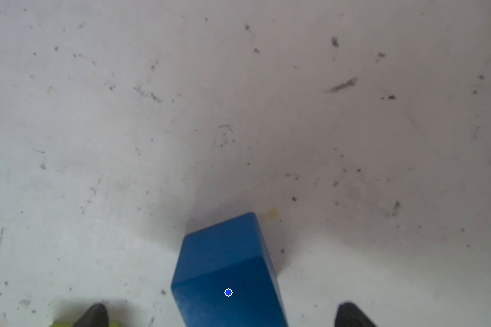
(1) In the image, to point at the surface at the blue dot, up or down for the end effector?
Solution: up
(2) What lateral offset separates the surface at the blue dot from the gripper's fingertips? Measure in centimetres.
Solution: right: 0.3cm
